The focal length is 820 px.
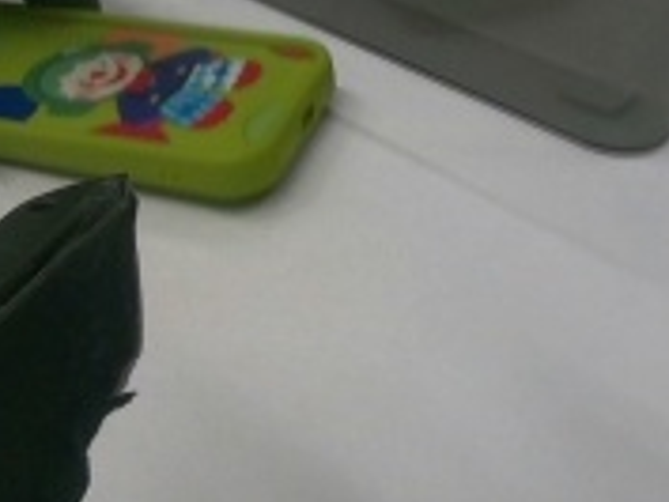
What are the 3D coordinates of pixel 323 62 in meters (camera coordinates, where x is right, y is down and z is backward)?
(-0.003, -0.063, -0.268)

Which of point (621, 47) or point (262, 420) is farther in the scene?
point (621, 47)

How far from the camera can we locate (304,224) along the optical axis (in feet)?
0.797

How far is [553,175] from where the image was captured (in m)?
0.254

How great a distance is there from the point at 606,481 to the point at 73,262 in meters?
0.139

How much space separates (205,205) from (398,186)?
0.192ft

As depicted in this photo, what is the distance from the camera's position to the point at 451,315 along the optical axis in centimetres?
21.4

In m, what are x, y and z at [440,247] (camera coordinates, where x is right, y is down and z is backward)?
(0.030, -0.001, -0.233)

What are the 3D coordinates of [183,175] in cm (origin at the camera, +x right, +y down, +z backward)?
(-4.3, -2.2, -24.2)

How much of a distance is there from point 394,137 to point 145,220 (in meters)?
0.084

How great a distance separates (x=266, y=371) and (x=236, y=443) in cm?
2.0

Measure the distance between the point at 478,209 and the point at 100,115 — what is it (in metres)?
0.119

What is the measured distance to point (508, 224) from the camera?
238 millimetres

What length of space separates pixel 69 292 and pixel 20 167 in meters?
0.207

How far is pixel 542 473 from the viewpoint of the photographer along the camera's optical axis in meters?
0.180

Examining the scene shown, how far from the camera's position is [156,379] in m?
0.205

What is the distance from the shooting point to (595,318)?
0.211 metres

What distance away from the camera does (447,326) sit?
0.212 meters

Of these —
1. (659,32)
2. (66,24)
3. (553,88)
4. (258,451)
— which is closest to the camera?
(258,451)

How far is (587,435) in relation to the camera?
0.186 meters

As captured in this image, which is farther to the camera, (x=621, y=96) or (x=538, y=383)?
(x=621, y=96)

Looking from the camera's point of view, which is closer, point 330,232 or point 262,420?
point 262,420

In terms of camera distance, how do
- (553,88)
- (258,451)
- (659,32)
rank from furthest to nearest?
(553,88) → (659,32) → (258,451)
